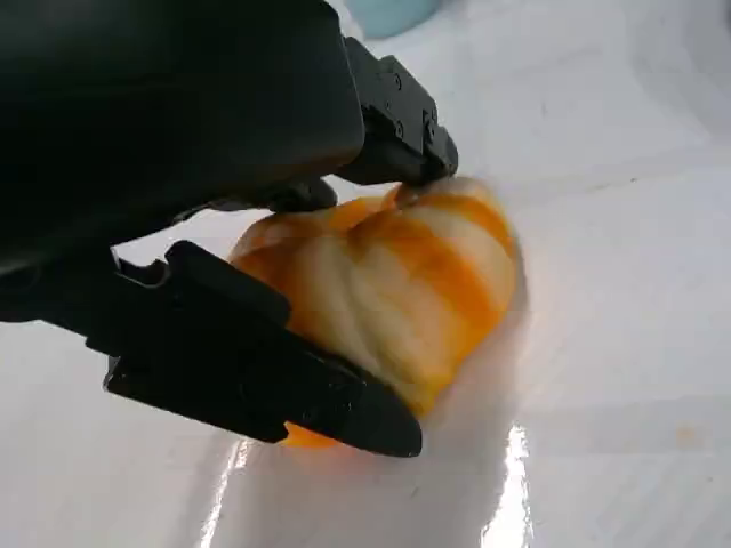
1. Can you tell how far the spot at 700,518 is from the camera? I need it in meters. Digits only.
0.096
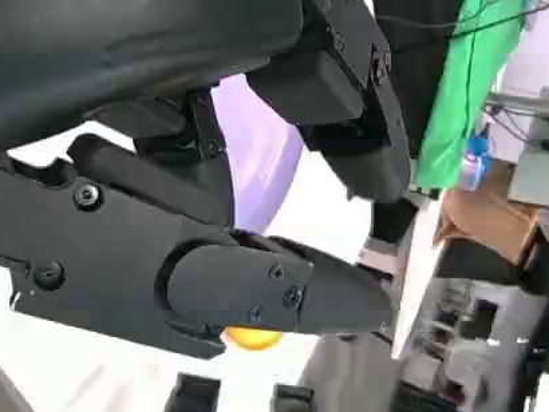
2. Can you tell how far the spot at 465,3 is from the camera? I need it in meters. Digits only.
0.765
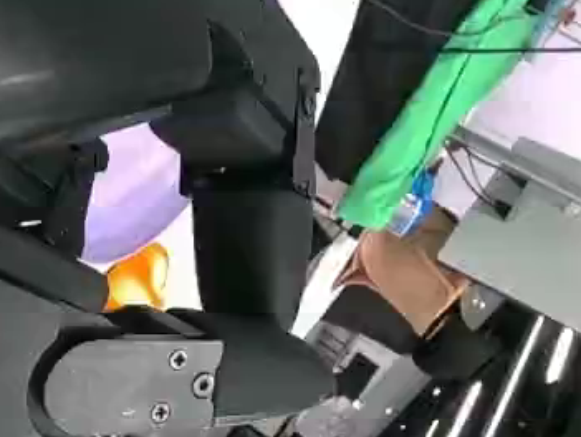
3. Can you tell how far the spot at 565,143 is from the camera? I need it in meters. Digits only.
2.265
